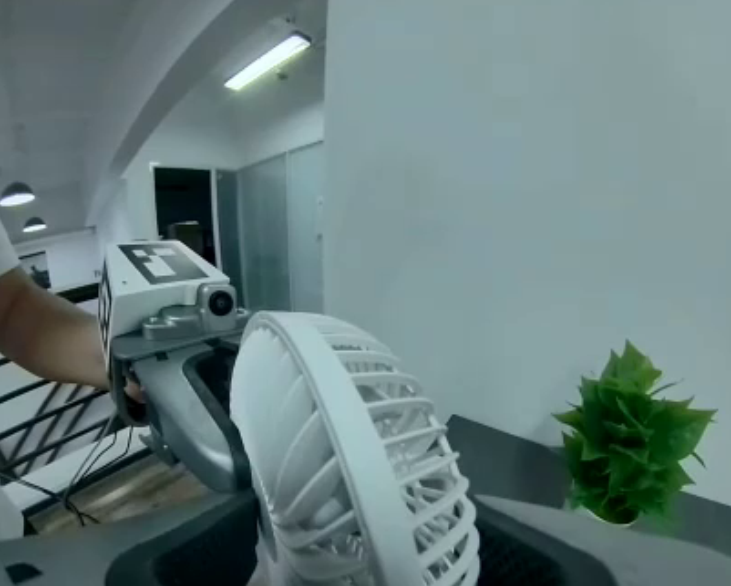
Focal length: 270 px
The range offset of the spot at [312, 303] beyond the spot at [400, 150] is 3.083 metres.
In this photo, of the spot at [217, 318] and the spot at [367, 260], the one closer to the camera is the spot at [217, 318].
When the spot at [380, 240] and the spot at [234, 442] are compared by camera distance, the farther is the spot at [380, 240].
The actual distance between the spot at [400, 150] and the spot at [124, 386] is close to 0.653 metres.
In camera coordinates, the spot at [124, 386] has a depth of 0.136 metres.
